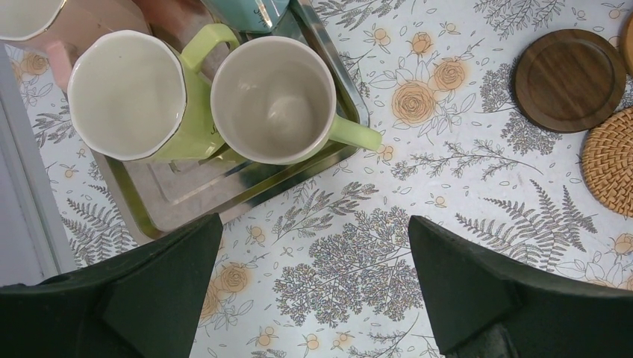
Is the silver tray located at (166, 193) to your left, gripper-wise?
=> yes
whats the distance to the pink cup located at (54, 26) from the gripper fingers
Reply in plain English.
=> Distance from the fingertips to the pink cup located at (54, 26): 222 millimetres.
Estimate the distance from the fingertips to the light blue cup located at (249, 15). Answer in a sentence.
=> The light blue cup located at (249, 15) sits 196 millimetres from the gripper's fingertips.
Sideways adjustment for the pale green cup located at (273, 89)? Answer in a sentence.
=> Seen from the wrist camera, the pale green cup located at (273, 89) is offset from the fingertips by 37 millimetres to the left.
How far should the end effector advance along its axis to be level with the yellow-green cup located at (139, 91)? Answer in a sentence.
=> In the gripper's forward direction, the gap from the tips to the yellow-green cup located at (139, 91) measures 141 millimetres.
